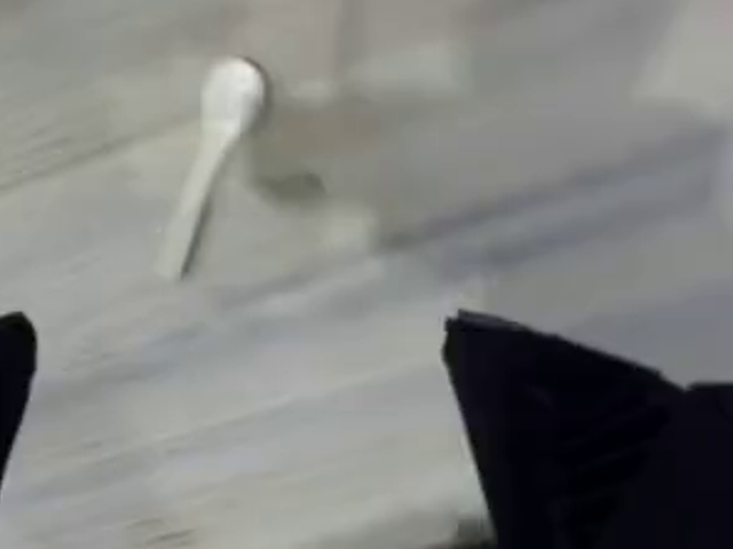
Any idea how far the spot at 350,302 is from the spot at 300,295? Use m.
0.024 m.

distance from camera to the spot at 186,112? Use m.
0.411 m.

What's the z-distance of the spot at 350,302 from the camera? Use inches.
17.0 in.

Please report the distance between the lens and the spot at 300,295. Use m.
0.432 m.

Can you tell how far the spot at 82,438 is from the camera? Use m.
0.457 m.

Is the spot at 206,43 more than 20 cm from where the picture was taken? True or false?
True.

